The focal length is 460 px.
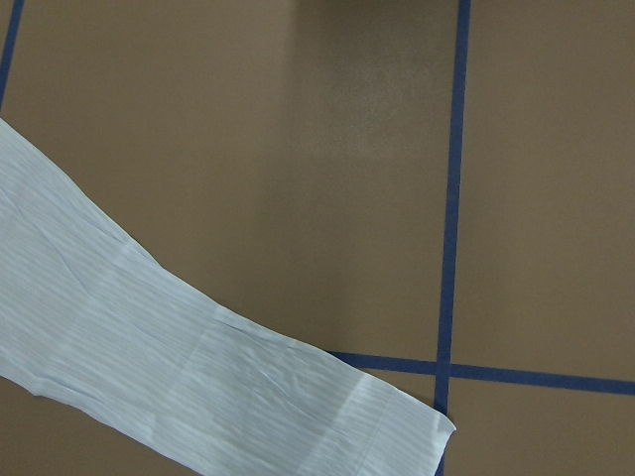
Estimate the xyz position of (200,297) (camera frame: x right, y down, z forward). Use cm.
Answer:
(-9.4, 4.8, 36.5)

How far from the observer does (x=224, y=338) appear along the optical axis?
358 millimetres

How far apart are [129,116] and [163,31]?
0.271 ft

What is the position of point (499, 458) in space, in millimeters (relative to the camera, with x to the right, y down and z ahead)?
(131, 161, 332)

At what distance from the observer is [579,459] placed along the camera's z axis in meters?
0.328

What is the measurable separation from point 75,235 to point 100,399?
0.134 metres

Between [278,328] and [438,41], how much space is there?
0.270 m

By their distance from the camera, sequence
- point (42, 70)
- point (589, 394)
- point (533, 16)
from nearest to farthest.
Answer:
point (589, 394) < point (533, 16) < point (42, 70)

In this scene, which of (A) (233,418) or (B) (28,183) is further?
(B) (28,183)

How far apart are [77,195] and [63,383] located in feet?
0.499

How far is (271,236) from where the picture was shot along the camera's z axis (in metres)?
0.368

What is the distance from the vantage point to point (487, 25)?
0.382 metres

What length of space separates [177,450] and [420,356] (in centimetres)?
19.7

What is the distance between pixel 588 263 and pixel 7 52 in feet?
1.722

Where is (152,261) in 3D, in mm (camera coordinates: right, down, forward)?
(-135, 20, 372)

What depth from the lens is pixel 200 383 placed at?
35.3cm

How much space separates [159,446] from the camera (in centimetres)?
34.8

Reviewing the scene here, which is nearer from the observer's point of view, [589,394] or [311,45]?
[589,394]

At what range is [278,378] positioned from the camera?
349 millimetres

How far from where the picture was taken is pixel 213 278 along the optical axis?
14.43 inches

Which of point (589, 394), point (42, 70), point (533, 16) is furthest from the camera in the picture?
point (42, 70)

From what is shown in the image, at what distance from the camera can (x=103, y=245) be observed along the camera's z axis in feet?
1.237
